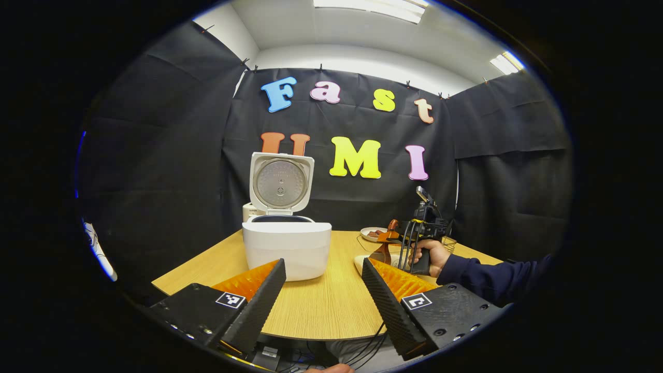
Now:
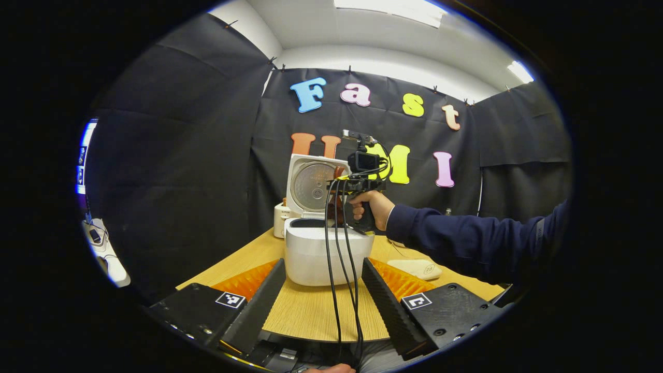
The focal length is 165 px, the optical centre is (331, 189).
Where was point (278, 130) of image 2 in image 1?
[249, 130]
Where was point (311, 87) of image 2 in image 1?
[281, 86]
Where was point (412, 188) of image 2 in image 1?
[383, 182]
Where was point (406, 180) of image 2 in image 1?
[377, 175]
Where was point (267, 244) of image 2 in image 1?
[236, 243]
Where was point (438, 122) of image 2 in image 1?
[410, 115]
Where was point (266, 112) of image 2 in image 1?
[237, 113]
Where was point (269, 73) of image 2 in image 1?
[241, 75]
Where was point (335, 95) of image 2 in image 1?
[305, 93]
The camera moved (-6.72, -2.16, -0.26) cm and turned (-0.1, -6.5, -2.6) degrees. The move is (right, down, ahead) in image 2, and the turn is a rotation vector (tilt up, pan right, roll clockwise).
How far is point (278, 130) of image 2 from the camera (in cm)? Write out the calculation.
In image 1: (249, 130)
Lens distortion: too large to triangulate
Depth by eye: about 98.2 cm
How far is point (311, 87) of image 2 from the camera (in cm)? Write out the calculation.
In image 1: (281, 86)
Lens distortion: too large to triangulate
Depth by eye: about 97.8 cm
